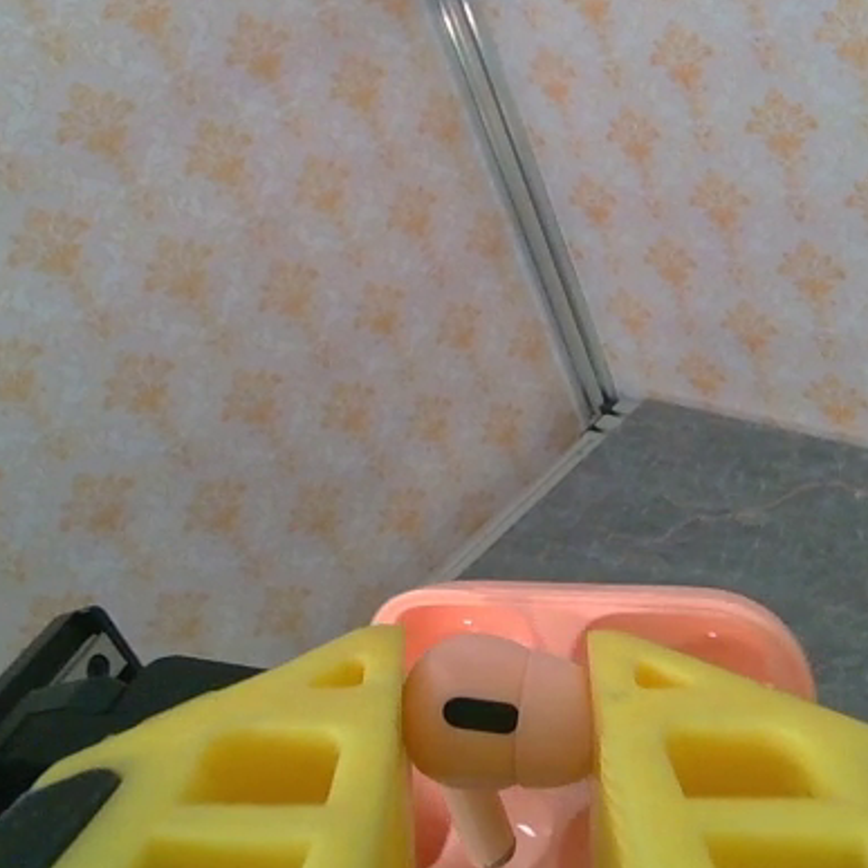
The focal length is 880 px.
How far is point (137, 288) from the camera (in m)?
0.664
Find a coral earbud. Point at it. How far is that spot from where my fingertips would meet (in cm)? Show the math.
Where the fingertips would meet: pixel (508, 674), depth ≈ 9.3 cm
Coral earbud: pixel (492, 709), depth ≈ 8.1 cm
Ahead = object depth - fingertip depth = 8.1 - 9.3 = -1.2 cm
Right of the fingertips ≈ -0.2 cm
Down from the fingertips ≈ -0.1 cm
Total distance = √(ahead² + right² + down²) = √((-1.2)² + (-0.2)² + (-0.1)²) = 1.2 cm
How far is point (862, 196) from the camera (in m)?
0.633
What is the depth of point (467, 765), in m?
0.081
